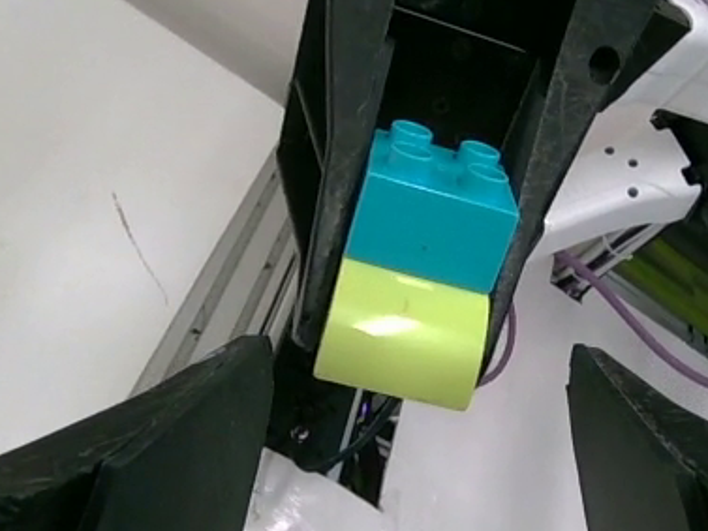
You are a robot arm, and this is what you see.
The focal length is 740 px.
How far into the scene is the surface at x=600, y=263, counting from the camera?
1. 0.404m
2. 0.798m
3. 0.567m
2.
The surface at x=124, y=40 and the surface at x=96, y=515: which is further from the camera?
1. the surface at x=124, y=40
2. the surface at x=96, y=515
1.
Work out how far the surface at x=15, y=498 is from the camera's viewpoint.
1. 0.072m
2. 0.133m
1.
